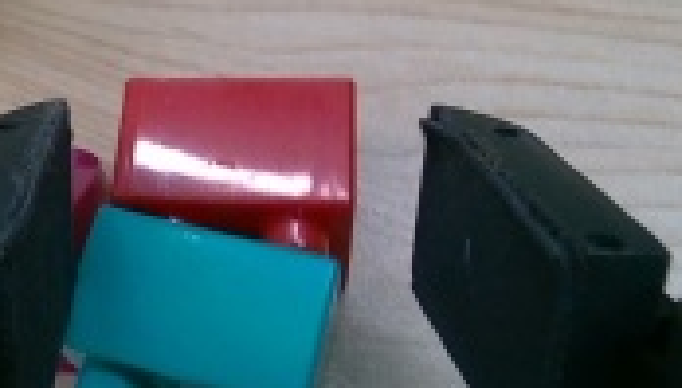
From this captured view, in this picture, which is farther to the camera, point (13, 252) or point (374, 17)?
point (374, 17)

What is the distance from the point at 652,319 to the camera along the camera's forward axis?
80 millimetres

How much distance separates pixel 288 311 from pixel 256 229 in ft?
0.043

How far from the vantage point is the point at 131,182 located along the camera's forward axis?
9.6cm

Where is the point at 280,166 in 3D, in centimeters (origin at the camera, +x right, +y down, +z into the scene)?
(-0.7, -0.3, 9.7)

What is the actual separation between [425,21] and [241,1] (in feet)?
0.112

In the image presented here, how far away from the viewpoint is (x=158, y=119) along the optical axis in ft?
0.325

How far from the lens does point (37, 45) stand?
155 millimetres

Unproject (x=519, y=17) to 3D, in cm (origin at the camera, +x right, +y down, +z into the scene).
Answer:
(3.1, -3.2, 15.9)

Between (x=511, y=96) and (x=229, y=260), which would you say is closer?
(x=229, y=260)

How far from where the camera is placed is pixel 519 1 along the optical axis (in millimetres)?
161

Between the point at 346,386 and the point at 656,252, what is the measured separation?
63 mm

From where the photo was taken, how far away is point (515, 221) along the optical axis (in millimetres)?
86

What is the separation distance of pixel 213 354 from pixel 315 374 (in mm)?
10

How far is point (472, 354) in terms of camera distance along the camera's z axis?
96 millimetres

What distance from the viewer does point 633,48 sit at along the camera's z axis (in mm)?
157

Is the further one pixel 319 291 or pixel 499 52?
pixel 499 52
